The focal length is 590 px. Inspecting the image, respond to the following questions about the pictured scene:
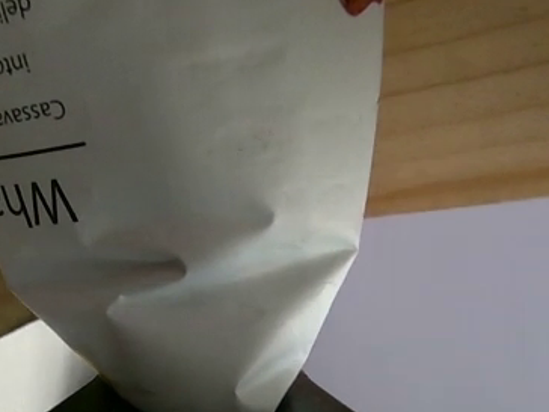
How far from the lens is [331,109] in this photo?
96mm

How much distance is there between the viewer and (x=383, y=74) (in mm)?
228

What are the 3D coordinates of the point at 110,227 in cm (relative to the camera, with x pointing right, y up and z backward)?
(-2.5, -0.3, -8.9)

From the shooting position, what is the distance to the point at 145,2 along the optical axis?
0.082m

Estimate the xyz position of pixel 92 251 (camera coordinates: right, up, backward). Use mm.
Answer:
(-29, -7, -91)

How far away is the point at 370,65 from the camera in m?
0.100

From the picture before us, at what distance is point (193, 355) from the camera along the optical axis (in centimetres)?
9.4

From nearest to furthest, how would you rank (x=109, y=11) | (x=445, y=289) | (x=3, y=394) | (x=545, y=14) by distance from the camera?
(x=109, y=11)
(x=545, y=14)
(x=3, y=394)
(x=445, y=289)

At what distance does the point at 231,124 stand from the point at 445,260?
1.927ft

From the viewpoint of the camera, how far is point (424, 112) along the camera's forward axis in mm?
224

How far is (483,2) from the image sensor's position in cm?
20.9

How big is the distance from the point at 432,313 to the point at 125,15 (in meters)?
0.625

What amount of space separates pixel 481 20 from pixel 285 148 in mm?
145

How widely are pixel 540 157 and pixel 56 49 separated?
176 mm

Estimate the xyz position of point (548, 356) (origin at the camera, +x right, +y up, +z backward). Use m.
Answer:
(0.277, -0.155, -0.612)

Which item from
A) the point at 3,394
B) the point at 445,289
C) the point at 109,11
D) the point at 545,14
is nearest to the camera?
the point at 109,11

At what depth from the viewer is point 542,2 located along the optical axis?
20.1cm

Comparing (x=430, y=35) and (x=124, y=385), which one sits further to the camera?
(x=430, y=35)

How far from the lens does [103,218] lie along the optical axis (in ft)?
0.293

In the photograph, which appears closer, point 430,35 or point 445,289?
point 430,35

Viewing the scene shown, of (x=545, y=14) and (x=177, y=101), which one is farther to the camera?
(x=545, y=14)

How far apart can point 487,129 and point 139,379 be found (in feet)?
0.536
